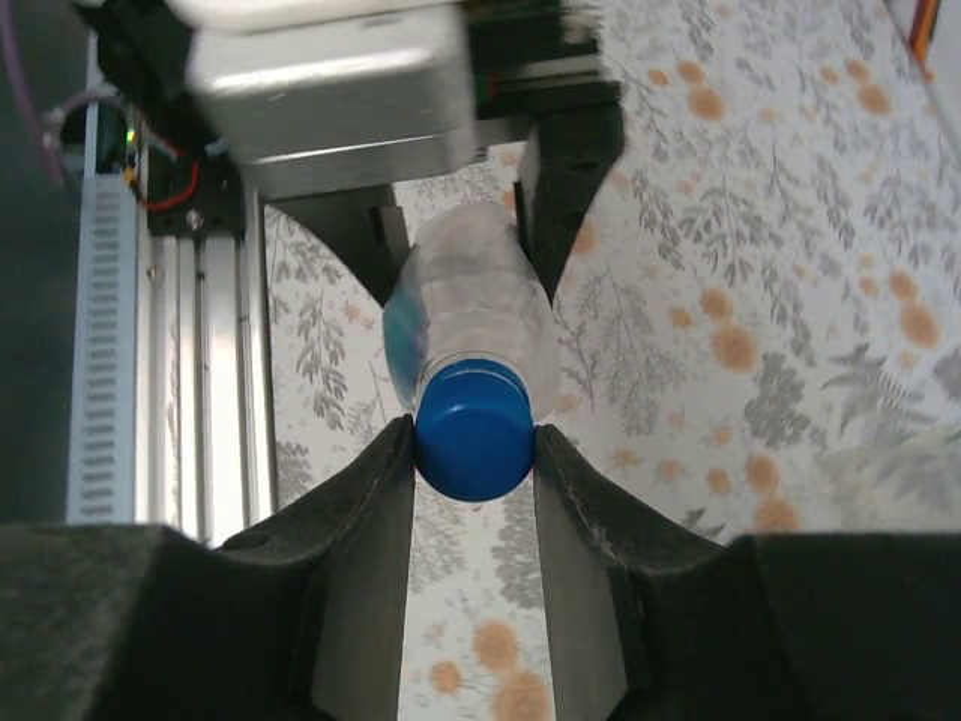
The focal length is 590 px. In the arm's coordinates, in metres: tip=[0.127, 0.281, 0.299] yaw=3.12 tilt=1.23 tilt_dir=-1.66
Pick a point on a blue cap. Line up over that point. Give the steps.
Blue cap: pixel (475, 421)
Where the gripper would land: (476, 434)
Gap right in the picture ≈ -0.002 m
Gap up in the picture ≈ 0.001 m
Picture right, in the arm's axes = (cos(yaw), sin(yaw)) = (cos(3.12), sin(3.12)) = (-1.000, 0.022)
Picture up, in the arm's axes = (-sin(yaw), cos(yaw)) = (-0.022, -1.000)
Move = gap right * picture right + gap up * picture up = -0.002 * (-1.000, 0.022) + 0.001 * (-0.022, -1.000) = (0.002, -0.001) m
New position = tip + move = (0.127, 0.281) + (0.002, -0.001) = (0.129, 0.280) m
Length of the move = sqrt(0.002^2 + (-0.001)^2) = 0.002 m
Lined up before the move (within 0.02 m)? 0.002 < 0.02, so yes
